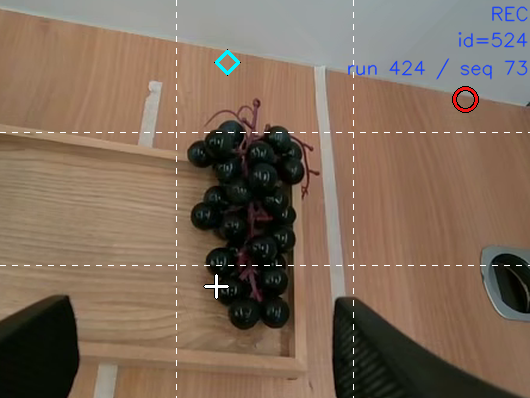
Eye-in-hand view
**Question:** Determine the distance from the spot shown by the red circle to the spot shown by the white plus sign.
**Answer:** ~36.8 centimeters

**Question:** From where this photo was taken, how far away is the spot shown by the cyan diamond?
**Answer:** ~45.9 centimeters

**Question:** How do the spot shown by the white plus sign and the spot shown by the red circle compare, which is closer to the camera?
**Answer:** the spot shown by the white plus sign

